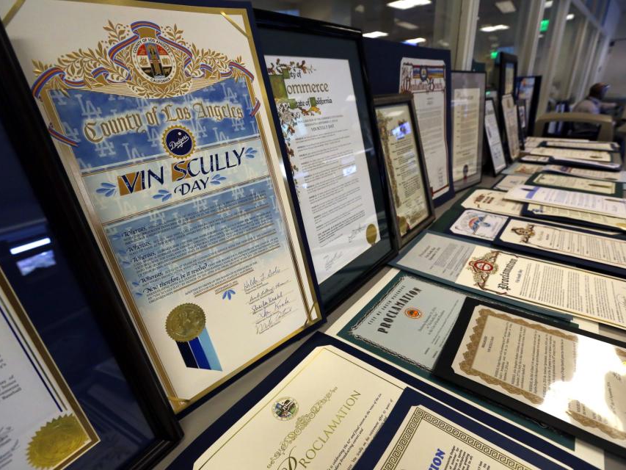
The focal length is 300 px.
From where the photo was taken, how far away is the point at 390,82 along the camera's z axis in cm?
88

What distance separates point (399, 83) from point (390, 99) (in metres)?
0.17

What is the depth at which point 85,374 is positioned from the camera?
0.32m

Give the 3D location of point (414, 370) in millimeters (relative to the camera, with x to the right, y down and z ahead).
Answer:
(162, 216, 486)

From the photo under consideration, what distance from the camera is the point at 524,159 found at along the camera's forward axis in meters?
1.71

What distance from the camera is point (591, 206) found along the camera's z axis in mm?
993

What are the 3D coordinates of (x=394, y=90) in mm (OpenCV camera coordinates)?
(240, -425, 897)

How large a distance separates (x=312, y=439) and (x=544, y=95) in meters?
4.14

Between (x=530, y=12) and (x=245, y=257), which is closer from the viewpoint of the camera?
(x=245, y=257)

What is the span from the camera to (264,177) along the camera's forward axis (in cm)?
48

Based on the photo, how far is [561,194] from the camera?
1119 millimetres

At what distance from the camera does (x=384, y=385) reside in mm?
459

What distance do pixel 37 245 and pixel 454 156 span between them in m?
1.29

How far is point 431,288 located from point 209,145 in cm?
53

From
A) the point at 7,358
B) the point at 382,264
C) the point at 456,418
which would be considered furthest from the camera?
the point at 382,264

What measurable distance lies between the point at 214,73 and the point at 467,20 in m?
1.44

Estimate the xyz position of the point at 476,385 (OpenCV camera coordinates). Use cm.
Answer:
(24, 22, 45)

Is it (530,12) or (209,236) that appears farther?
(530,12)

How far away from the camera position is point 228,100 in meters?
0.44

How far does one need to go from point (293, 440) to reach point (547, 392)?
36 cm

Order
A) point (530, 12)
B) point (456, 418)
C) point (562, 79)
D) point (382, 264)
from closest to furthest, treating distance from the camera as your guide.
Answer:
1. point (456, 418)
2. point (382, 264)
3. point (530, 12)
4. point (562, 79)

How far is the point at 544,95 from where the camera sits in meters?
3.23

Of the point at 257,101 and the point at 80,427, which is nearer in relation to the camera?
the point at 80,427
